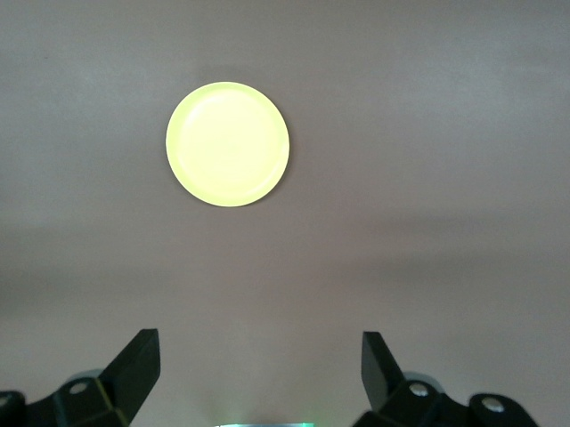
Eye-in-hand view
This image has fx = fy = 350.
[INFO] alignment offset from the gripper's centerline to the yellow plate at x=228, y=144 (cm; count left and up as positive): 7.6, 12.5
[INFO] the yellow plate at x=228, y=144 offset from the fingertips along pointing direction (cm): 38.6
